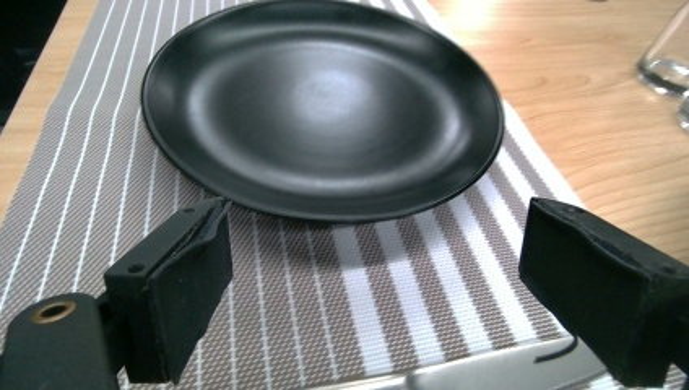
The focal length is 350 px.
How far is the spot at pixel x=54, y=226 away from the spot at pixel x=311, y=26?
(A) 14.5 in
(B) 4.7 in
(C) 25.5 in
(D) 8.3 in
D
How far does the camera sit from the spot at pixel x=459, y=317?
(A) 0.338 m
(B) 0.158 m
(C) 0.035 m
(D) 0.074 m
B
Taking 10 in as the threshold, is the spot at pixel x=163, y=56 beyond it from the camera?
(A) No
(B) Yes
A
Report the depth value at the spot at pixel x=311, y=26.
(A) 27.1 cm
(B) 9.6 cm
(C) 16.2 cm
A
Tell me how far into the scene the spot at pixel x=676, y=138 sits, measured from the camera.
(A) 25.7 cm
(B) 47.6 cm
A
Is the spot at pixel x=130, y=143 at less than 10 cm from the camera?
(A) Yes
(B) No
B
